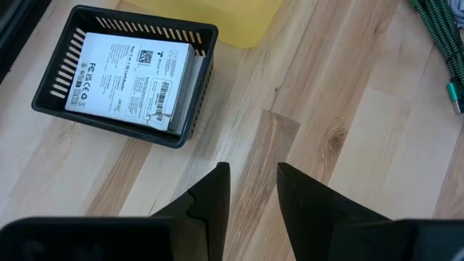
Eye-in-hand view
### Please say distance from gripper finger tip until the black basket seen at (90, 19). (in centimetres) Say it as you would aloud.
twenty-four centimetres

